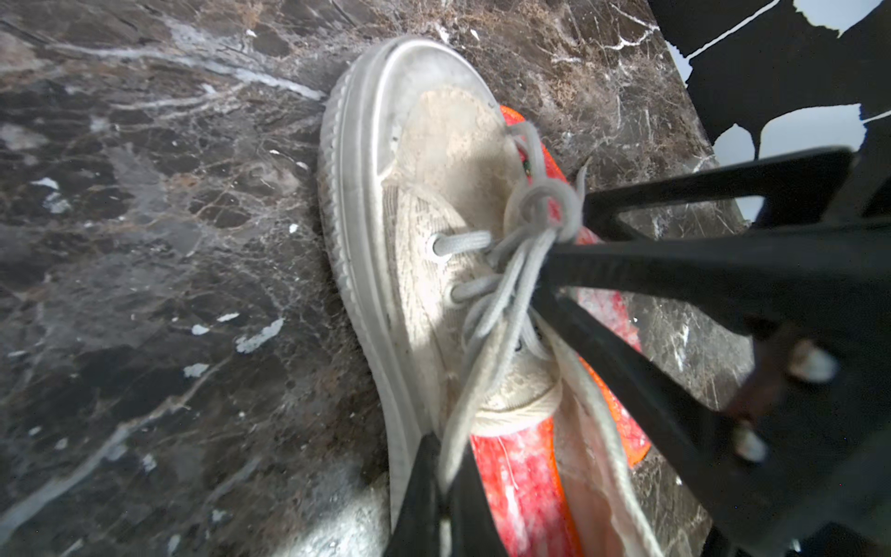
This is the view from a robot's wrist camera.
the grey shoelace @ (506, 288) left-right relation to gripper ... right
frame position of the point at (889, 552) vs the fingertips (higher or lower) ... lower
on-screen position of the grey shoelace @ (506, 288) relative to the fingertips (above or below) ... above
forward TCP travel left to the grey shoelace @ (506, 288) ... 20 mm
